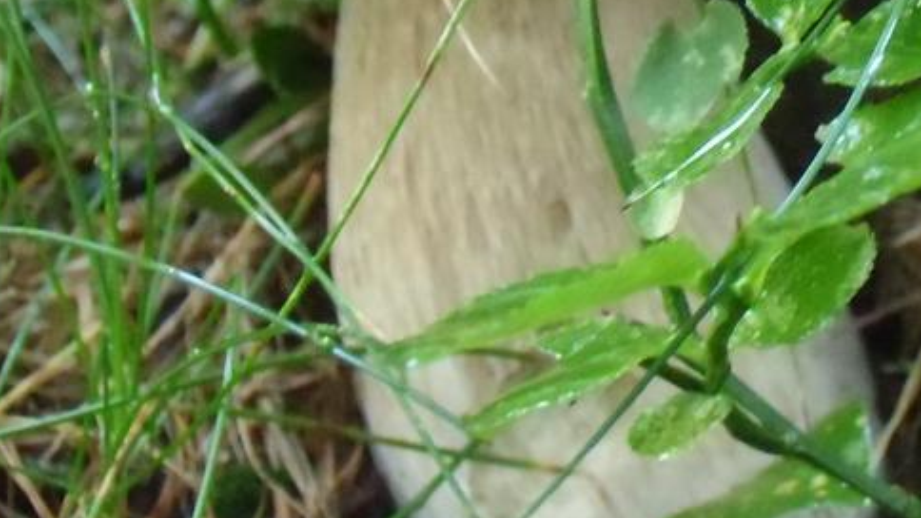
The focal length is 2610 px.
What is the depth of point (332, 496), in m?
0.319
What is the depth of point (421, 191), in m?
0.311
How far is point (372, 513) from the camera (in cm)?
32.6
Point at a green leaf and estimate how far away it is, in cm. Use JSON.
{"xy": [554, 299], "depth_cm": 18.8}
